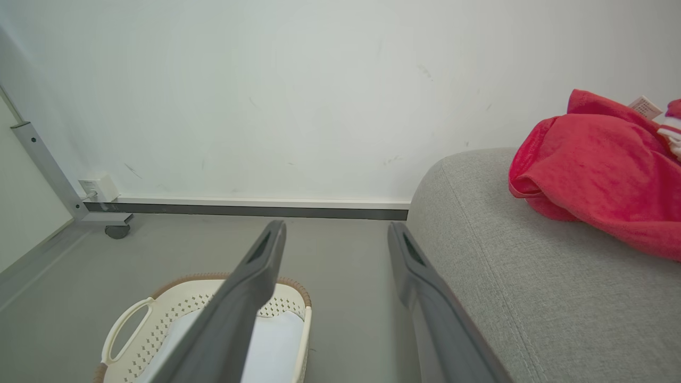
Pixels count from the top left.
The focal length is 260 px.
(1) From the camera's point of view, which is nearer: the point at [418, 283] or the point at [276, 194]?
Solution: The point at [418, 283].
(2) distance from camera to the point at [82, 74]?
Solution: 67.1 centimetres.
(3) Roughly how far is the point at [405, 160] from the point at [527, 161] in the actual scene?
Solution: 45.6 centimetres.
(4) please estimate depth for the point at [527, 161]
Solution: 26.9 centimetres.
